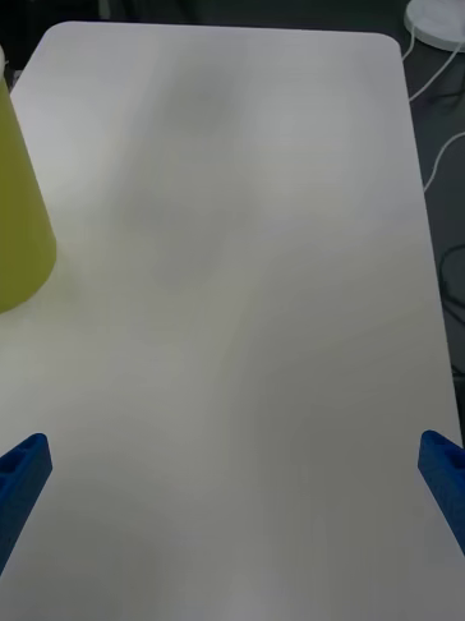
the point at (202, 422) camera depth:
18.7 inches.
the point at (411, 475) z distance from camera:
17.5 inches.
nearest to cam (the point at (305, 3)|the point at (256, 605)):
The point at (256, 605).
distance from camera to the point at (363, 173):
26.1 inches.
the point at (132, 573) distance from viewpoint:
16.0 inches.
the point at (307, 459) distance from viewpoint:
17.9 inches.
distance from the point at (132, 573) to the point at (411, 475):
9.9 inches.
